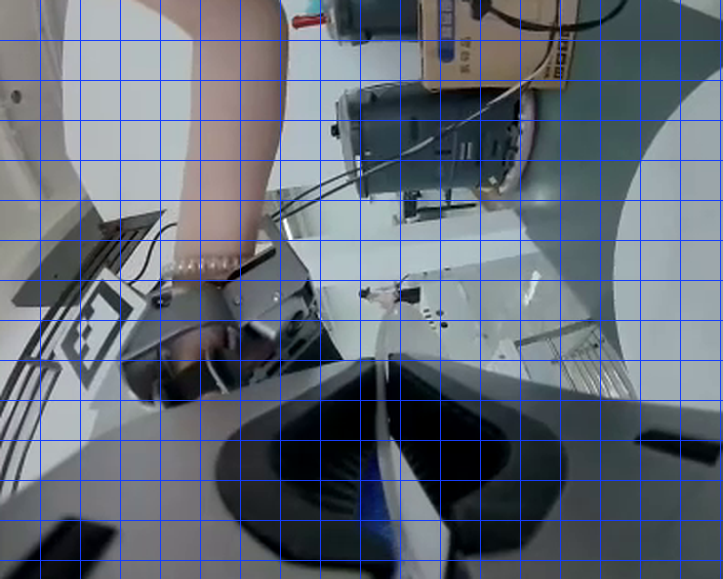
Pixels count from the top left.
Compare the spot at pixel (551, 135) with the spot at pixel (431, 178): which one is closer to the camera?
the spot at pixel (551, 135)
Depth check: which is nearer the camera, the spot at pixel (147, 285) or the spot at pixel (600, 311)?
the spot at pixel (600, 311)
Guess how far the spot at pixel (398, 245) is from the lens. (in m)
approximately 1.55 m
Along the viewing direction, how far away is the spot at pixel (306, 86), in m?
approximately 1.68 m
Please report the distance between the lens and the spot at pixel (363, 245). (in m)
approximately 1.58 m
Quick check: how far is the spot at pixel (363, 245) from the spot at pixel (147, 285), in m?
approximately 1.40 m
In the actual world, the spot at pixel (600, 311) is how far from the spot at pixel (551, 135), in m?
approximately 0.89 m
